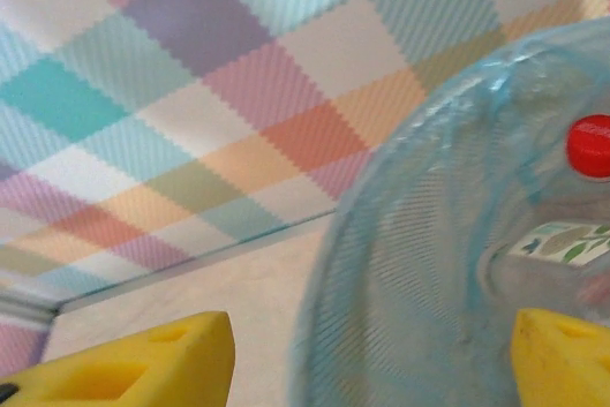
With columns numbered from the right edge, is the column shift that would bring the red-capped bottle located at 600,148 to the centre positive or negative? positive
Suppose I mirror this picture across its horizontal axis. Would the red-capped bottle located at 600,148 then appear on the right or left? right
